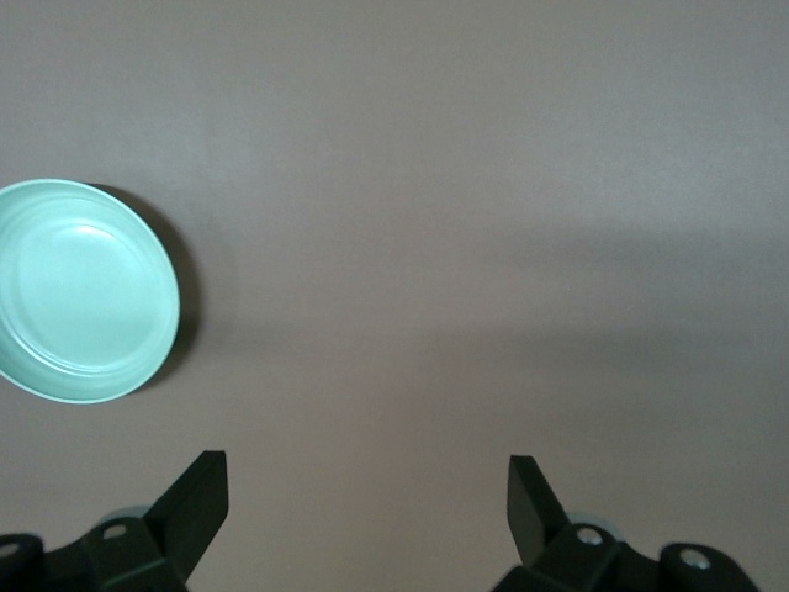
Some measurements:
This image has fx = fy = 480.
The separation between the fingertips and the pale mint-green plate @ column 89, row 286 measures 0.387 m.
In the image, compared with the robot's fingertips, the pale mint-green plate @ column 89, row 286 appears higher.
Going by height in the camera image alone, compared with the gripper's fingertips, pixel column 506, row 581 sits lower.
